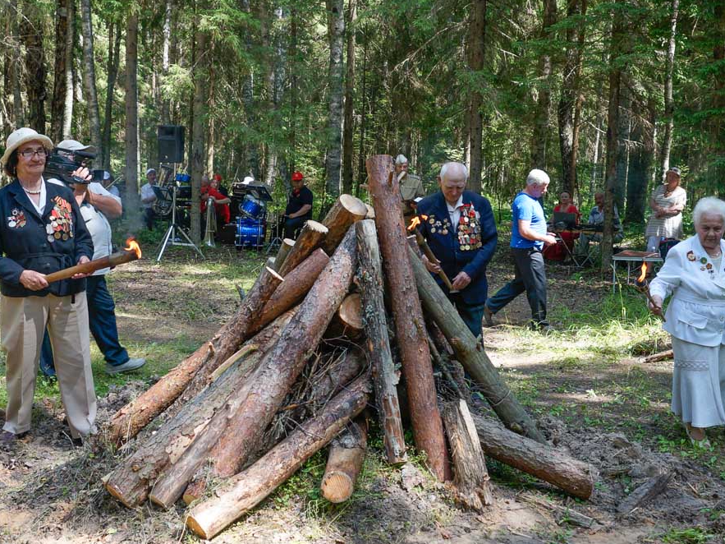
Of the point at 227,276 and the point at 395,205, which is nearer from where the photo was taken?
the point at 395,205

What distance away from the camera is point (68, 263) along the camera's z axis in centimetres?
524

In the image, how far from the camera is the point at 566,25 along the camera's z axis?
478 inches

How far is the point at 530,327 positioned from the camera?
1007 centimetres

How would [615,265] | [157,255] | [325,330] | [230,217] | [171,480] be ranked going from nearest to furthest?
[171,480] → [325,330] → [615,265] → [157,255] → [230,217]

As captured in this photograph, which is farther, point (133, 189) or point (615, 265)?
point (133, 189)

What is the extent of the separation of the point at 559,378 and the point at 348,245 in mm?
3895

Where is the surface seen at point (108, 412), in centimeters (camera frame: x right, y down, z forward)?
(-197, 109, 580)

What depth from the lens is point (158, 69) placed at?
28979mm

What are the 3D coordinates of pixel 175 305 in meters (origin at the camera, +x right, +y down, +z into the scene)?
(-2.78, 0.49, 11.07)

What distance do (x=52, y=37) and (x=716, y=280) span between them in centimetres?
1768

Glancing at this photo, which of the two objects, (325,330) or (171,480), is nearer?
(171,480)

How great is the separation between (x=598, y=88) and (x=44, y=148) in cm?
1316

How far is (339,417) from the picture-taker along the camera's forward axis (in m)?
4.27

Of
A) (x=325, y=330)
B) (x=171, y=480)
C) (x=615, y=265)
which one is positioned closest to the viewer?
(x=171, y=480)

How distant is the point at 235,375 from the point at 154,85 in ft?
101

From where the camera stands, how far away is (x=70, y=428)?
545 cm

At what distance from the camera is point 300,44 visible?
26.9m

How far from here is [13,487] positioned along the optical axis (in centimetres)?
452

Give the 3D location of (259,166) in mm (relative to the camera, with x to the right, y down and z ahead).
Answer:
(-4089, -4173, 29477)

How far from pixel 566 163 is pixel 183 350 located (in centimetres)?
1333

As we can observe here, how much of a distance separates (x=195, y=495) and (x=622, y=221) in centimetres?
1989

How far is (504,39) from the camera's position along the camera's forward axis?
56.2 feet
